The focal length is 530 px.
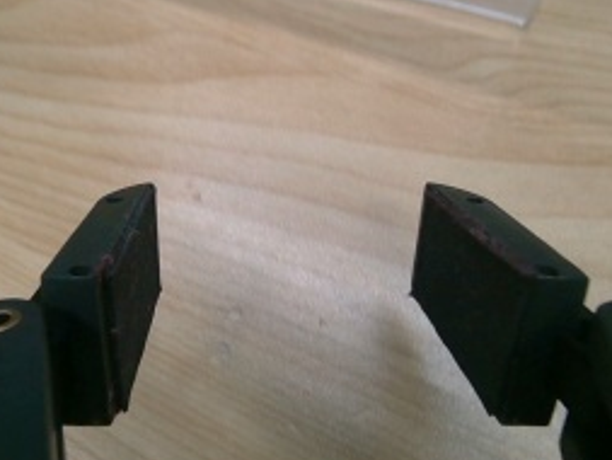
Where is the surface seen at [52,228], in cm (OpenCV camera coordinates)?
(-7.0, 0.0, 13.7)

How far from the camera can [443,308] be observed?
0.096m

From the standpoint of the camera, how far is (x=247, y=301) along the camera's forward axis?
12.9 cm

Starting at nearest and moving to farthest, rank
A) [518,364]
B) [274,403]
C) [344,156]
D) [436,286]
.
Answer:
[518,364] → [436,286] → [274,403] → [344,156]

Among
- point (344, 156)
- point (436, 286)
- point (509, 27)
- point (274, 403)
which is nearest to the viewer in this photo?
point (436, 286)

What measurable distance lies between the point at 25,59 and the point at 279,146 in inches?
3.71

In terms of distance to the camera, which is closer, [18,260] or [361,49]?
[18,260]

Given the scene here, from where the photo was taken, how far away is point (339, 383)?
12.1 cm

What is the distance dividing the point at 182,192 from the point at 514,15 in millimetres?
120

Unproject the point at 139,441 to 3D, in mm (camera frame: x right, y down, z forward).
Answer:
(-37, 47, 114)

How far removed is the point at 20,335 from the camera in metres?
0.060

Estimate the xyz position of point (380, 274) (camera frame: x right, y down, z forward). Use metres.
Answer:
(0.018, 0.011, 0.134)

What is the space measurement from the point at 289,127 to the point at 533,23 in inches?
3.42

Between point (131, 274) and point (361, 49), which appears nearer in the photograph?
point (131, 274)

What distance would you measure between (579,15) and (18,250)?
185mm

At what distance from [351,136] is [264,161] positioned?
0.026 m

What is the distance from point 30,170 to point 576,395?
142mm

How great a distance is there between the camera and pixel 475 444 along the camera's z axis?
117mm

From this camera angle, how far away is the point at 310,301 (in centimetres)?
13.0

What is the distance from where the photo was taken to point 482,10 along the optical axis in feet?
0.572

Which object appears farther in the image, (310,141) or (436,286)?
(310,141)

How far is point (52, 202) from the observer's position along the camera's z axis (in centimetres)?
14.1

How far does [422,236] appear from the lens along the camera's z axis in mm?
104
